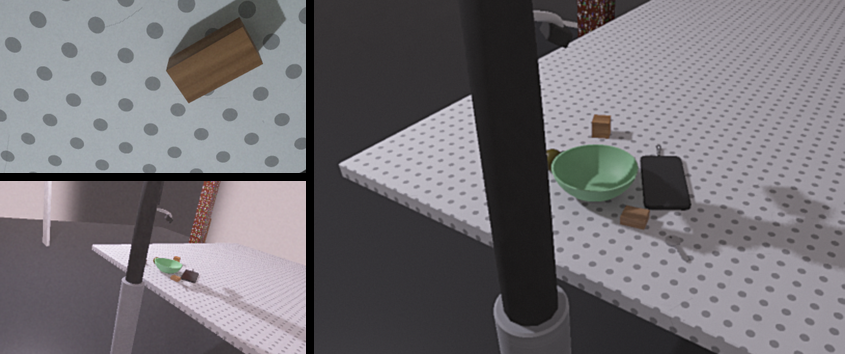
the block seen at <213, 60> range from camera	22.1 centimetres
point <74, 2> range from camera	24.1 centimetres
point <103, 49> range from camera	25.2 centimetres
